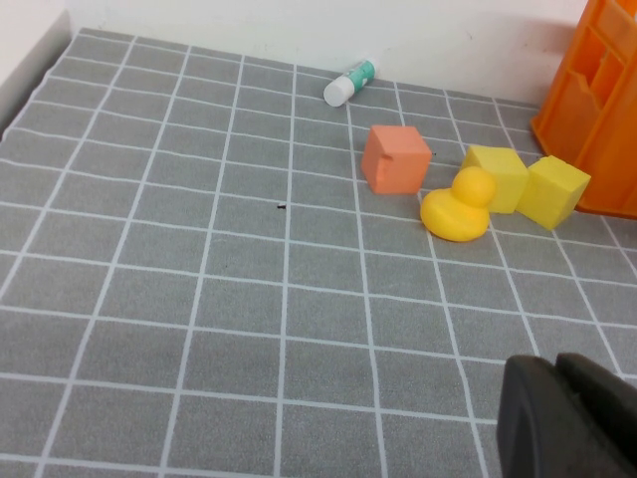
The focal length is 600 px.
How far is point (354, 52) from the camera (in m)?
0.585
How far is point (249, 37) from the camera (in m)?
0.578
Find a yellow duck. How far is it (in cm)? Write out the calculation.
Position in the image: (454, 213)
Edges: (449, 240), (465, 168)
Size in pixels = √((465 − 449)² + (240 − 168)²) = 74 px
Physical size ≈ 5.3 cm
Distance from the camera = focal length × physical size / size in pixels = 600 × 5.3 / 74 = 43.0 cm
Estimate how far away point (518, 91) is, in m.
0.610
